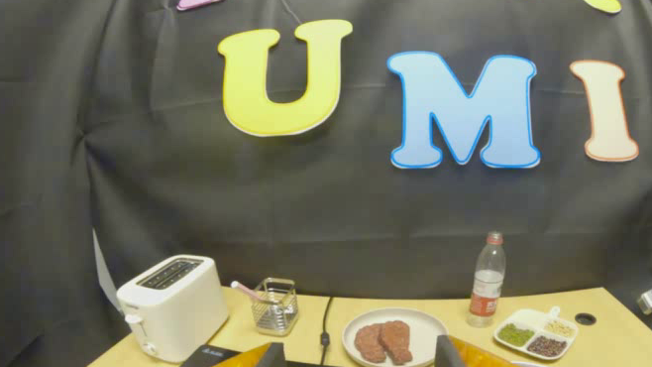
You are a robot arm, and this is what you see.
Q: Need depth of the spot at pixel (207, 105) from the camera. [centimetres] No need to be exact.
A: 80 cm.
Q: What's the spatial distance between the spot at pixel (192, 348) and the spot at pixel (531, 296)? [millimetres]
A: 842 mm.
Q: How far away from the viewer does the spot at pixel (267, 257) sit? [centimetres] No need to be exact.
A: 83 cm.
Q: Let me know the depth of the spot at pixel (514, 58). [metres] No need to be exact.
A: 0.64 m.
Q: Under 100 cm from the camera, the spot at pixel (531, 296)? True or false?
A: True.
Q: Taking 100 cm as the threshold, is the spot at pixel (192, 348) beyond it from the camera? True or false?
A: False.
